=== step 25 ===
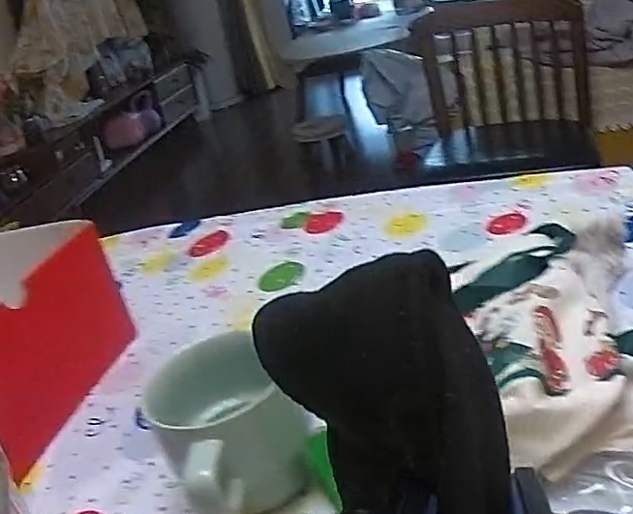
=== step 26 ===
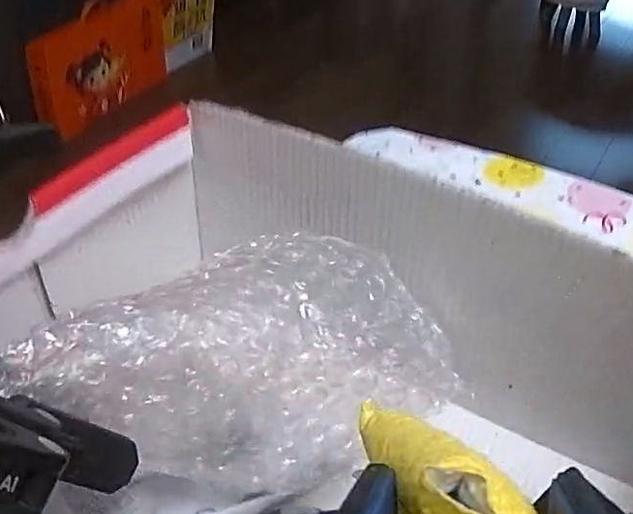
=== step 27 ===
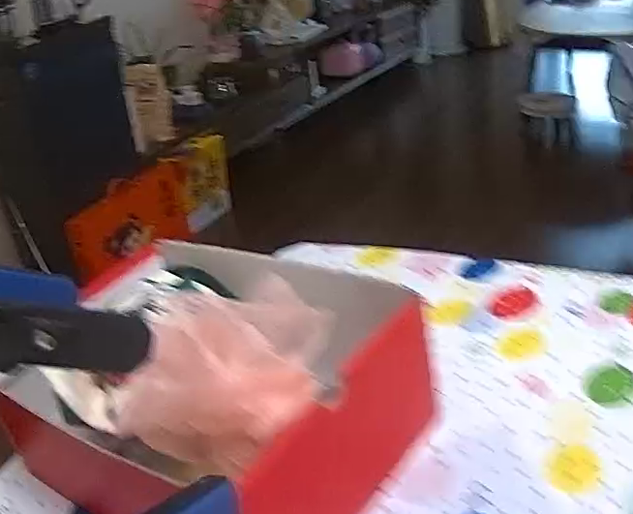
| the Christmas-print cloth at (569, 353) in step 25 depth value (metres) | 0.359 |
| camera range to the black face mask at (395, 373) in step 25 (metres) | 0.117 |
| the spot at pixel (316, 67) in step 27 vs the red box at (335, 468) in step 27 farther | spot at pixel (316, 67) in step 27 |
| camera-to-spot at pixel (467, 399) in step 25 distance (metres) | 0.110 |
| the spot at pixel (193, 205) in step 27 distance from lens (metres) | 2.744 |
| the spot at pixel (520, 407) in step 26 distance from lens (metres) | 0.306 |
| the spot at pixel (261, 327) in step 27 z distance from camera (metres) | 0.425 |
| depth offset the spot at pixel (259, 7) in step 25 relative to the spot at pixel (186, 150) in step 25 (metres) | 0.796 |
